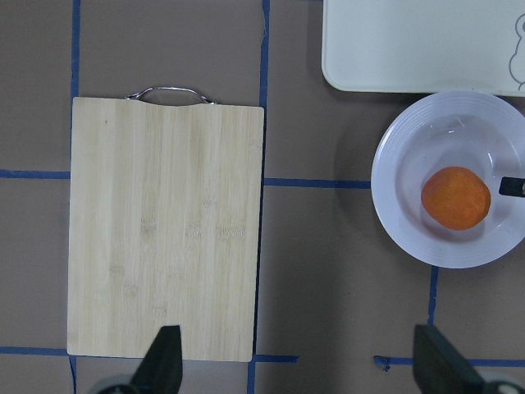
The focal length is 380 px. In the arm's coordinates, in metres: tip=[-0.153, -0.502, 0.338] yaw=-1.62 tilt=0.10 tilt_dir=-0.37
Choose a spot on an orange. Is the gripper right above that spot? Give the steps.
Orange: at (454, 194)
Going straight down, the gripper lands at: (268, 237)
Offset right in the image ≈ 0.221 m
Offset up in the image ≈ 0.053 m
Image right, in the arm's axes = (cos(yaw), sin(yaw)) = (cos(-1.62), sin(-1.62)) = (-0.049, -0.999)
Image up, in the arm's axes = (-sin(yaw), cos(yaw)) = (0.999, -0.049)
Move = offset right * image right + offset up * image up = 0.221 * (-0.049, -0.999) + 0.053 * (0.999, -0.049) = (0.042, -0.223) m
New position = tip + move = (-0.153, -0.502) + (0.042, -0.223) = (-0.111, -0.725) m
Distance to move = sqrt(0.042^2 + (-0.223)^2) = 0.227 m
Lined up (within 0.02 m)? 0.227 >= 0.02, so no
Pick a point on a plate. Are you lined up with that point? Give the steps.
Plate: at (469, 129)
Going straight down, the gripper lands at: (268, 237)
Offset right in the image ≈ 0.261 m
Offset up in the image ≈ 0.136 m
Image right, in the arm's axes = (cos(yaw), sin(yaw)) = (cos(-1.62), sin(-1.62)) = (-0.049, -0.999)
Image up, in the arm's axes = (-sin(yaw), cos(yaw)) = (0.999, -0.049)
Move = offset right * image right + offset up * image up = 0.261 * (-0.049, -0.999) + 0.136 * (0.999, -0.049) = (0.123, -0.267) m
New position = tip + move = (-0.153, -0.502) + (0.123, -0.267) = (-0.030, -0.769) m
Distance to move = sqrt(0.123^2 + (-0.267)^2) = 0.294 m
Lined up (within 0.02 m)? 0.294 >= 0.02, so no
